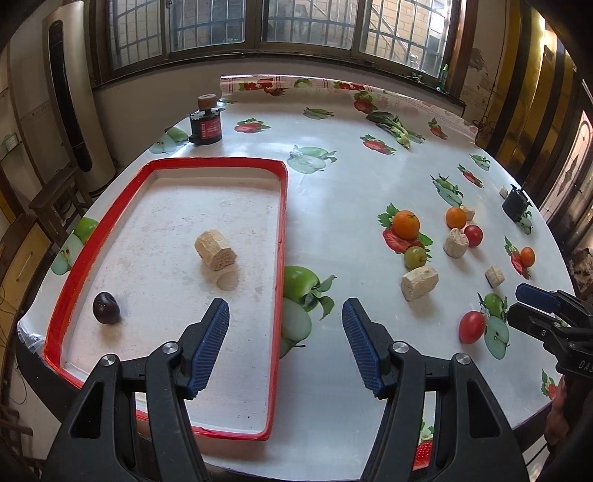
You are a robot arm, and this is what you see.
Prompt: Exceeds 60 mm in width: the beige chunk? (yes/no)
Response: No.

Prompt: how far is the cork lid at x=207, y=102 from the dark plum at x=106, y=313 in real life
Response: 356 mm.

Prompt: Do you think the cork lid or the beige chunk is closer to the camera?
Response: The beige chunk.

